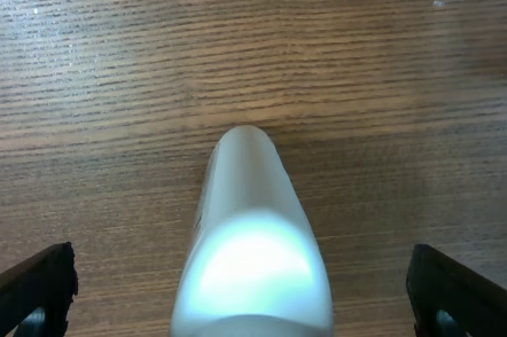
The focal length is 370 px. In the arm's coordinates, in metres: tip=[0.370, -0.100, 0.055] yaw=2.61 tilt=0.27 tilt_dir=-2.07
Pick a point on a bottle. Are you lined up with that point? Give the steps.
Bottle: at (249, 234)
Spot straight below the gripper: (242, 182)
Offset right in the image ≈ 0.002 m
Offset up in the image ≈ 0.021 m, after correcting for the viewing angle (in raw pixels, the point is below the landing spot)
Image right, in the arm's axes = (cos(yaw), sin(yaw)) = (cos(2.61), sin(2.61)) = (-0.862, 0.507)
Image up, in the arm's axes = (-sin(yaw), cos(yaw)) = (-0.507, -0.862)
Move = offset right × image right + offset up × image up = 0.002 × (-0.862, 0.507) + 0.021 × (-0.507, -0.862) = (-0.012, -0.017) m
Goal = tip + move = (0.370, -0.100) + (-0.012, -0.017) = (0.358, -0.117) m
Distance to move = √((-0.012)² + (-0.017)²) = 0.021 m
Lined up (within 0.02 m)? 0.021 ≥ 0.02, so no
